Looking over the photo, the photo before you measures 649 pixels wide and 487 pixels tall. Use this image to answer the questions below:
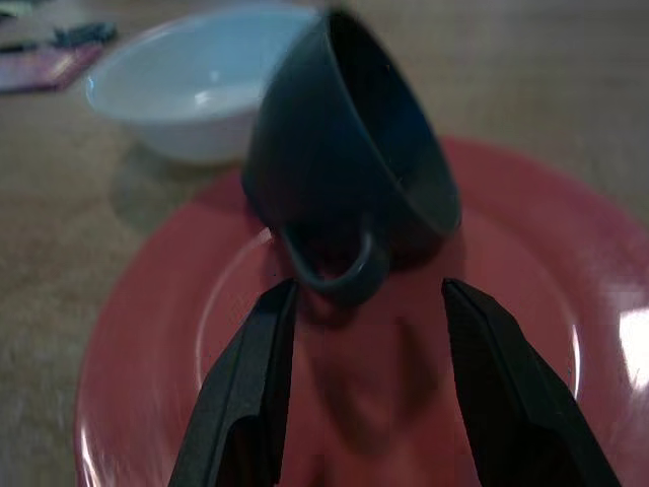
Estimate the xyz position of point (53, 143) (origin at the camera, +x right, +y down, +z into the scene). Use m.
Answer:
(-0.195, -0.072, 0.300)

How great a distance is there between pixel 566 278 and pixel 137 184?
227mm

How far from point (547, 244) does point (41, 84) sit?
1.427ft

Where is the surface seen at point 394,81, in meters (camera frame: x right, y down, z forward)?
(0.031, -0.070, 0.181)

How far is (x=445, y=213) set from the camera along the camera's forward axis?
0.551 feet

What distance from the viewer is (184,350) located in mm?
148

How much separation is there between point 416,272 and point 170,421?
0.340 feet

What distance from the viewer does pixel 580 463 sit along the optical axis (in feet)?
0.20

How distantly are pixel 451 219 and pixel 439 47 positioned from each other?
0.22m

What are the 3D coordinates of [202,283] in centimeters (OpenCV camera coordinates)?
(-4.9, 1.7, 16.9)

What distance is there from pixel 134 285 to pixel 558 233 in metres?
0.18

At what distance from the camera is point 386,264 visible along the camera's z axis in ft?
0.45

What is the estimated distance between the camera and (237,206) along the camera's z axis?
20.0cm

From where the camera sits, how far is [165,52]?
281 millimetres

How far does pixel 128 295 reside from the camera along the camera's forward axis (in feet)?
0.54

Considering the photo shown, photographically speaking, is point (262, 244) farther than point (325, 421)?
Yes

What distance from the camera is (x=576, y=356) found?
0.447 ft

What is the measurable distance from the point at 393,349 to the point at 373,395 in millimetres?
18

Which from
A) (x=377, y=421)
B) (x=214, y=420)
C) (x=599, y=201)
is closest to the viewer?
(x=214, y=420)

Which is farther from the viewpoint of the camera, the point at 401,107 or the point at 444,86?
the point at 444,86

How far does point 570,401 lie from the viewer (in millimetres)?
69

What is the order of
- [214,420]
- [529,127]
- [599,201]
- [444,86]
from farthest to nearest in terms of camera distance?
[444,86], [529,127], [599,201], [214,420]

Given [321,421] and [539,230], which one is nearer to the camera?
[321,421]
